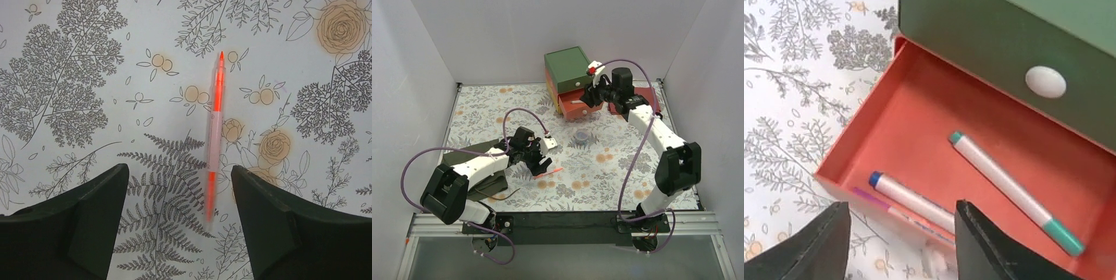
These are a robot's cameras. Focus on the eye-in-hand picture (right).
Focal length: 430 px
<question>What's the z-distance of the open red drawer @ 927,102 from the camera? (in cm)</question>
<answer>33.4 cm</answer>
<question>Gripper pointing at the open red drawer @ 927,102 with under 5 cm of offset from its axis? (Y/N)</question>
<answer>N</answer>
